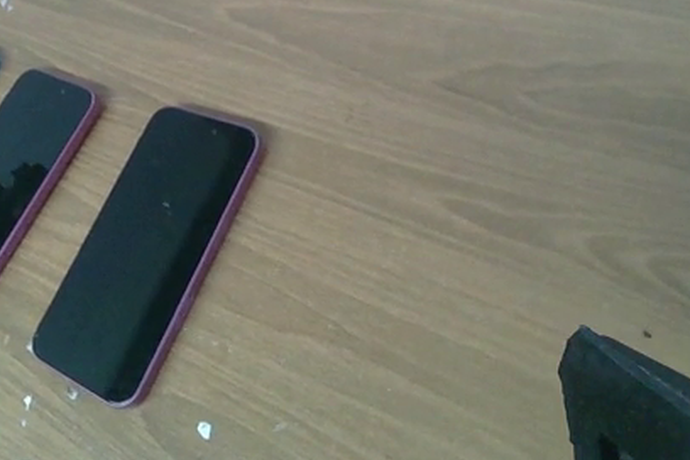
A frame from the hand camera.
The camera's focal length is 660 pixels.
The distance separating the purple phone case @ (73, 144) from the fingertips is 30.1 cm.
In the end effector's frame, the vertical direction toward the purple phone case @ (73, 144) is down.
